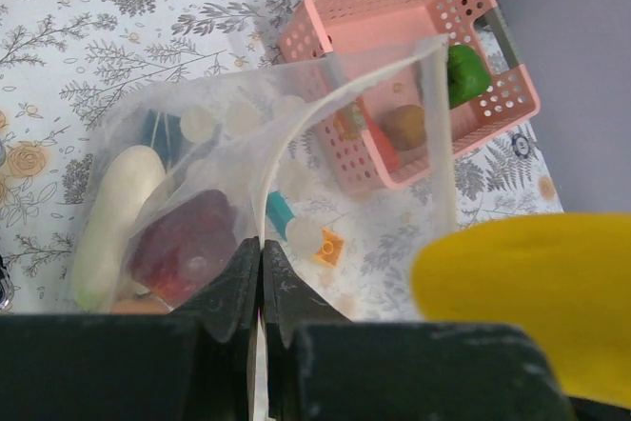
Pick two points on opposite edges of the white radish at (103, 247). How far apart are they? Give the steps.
Real size: about 12.6 cm
Endpoints: (78, 304), (148, 146)
Size in pixels = sqrt((148 - 78)^2 + (304 - 146)^2) = 173 px
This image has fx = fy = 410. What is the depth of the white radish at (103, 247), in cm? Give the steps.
Distance from the camera = focal length * real size / size in pixels = 410 * 12.6 / 173 = 29.9 cm
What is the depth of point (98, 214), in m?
0.300
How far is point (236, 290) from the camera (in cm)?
9.5
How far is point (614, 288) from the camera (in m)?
0.105
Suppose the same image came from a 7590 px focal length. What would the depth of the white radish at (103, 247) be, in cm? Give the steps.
Distance from the camera = focal length * real size / size in pixels = 7590 * 12.6 / 173 = 552.8 cm
